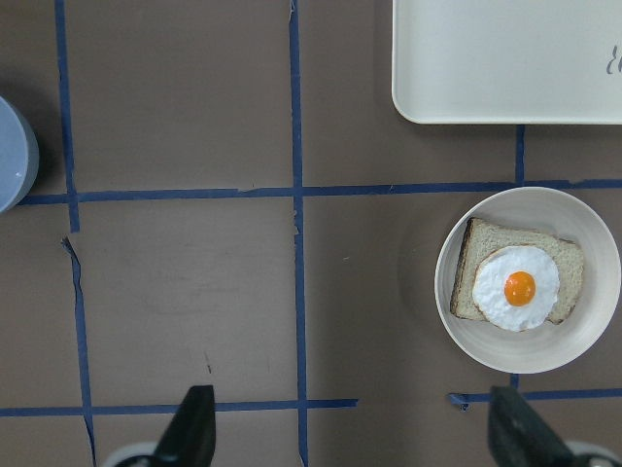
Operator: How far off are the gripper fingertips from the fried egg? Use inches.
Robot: 14.3
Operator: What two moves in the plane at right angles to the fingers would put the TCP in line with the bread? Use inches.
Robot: 6.4 to the right, 0.8 up
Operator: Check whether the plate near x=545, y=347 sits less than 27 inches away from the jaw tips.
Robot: Yes.
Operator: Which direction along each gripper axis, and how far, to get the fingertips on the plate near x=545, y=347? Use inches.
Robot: 9.4 to the right, 4.0 down, 12.8 forward
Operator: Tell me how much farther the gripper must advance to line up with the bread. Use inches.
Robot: 12.5
